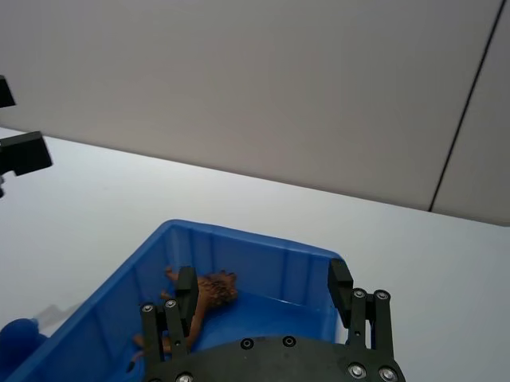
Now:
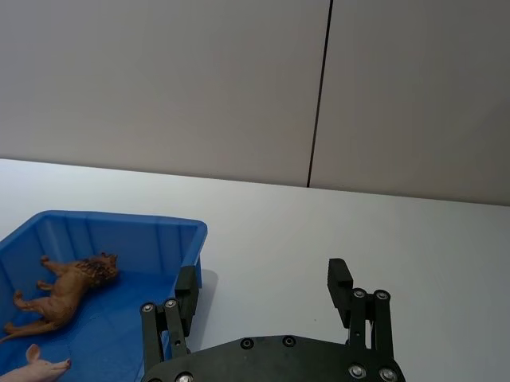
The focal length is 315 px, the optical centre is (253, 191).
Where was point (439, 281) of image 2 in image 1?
out of view
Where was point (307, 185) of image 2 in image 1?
[431, 209]
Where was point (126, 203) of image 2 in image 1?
[233, 211]
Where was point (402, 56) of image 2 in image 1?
out of view
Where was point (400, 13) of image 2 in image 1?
out of view
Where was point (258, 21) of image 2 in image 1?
[402, 22]
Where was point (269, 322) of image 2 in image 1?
out of view
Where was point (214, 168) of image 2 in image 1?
[323, 180]
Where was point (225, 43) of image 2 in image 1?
[358, 46]
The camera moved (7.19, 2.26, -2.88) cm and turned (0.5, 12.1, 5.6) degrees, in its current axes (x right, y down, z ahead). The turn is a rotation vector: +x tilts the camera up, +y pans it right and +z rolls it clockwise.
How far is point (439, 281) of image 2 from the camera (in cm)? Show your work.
Same point in image 1: out of view, so can't triangulate
Estimated depth ~ 35.8 cm
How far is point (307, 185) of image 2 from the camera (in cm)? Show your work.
Same point in image 1: (431, 209)
Lens distortion: small
Without the rotation = (431, 209) rotated by (-0.5, -12.1, -5.6) degrees = (353, 197)
Shift in x = 353 - 307 = 46 px
Pixels from centre = 353 - 253 = 100 px
Depth = (focal length * move right - pixels from centre * move ahead) / shift = (315 * 7.19 - 100 * (-2.88)) / 46 = (2264.85 - (-288)) / 46 = 2552.85 / 46 = 55.5 cm
